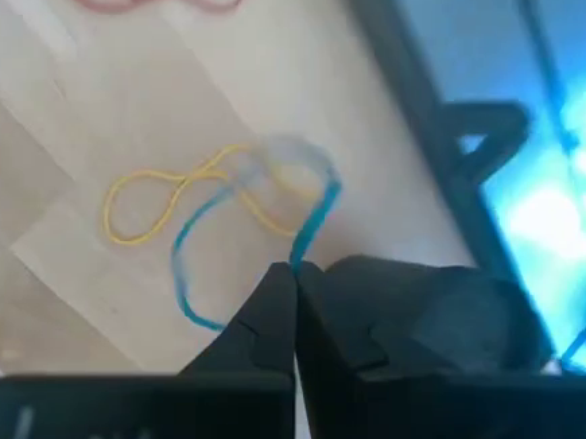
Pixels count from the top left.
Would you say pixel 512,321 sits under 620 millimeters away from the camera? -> yes
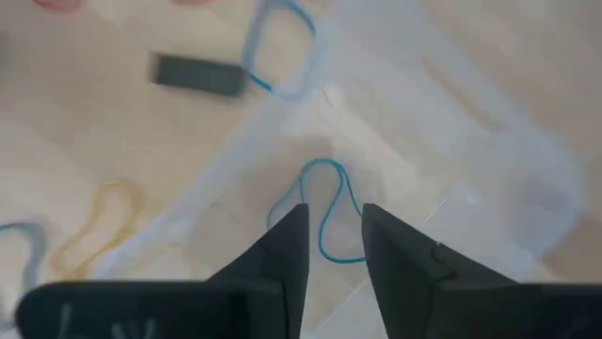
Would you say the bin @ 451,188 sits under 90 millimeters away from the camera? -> no
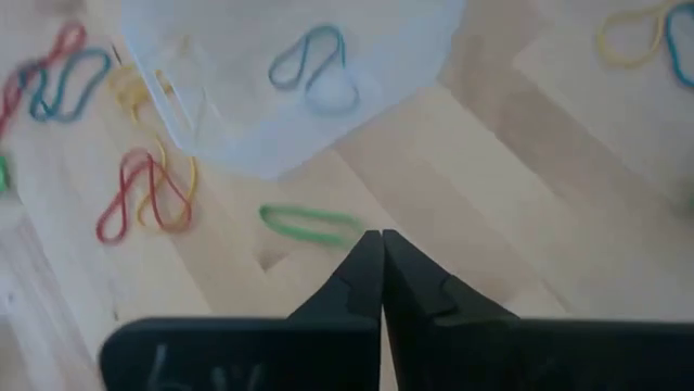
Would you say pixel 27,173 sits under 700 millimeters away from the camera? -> yes
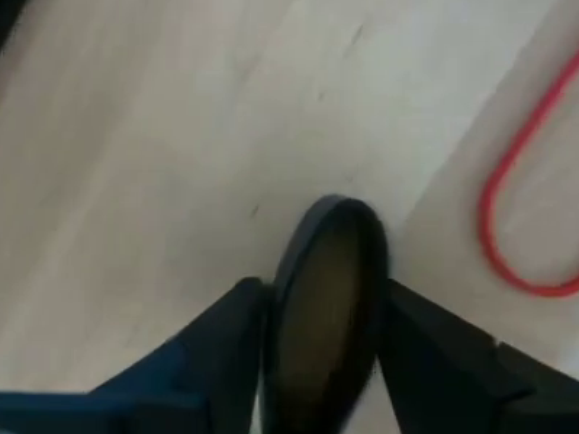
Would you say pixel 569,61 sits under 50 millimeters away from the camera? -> no
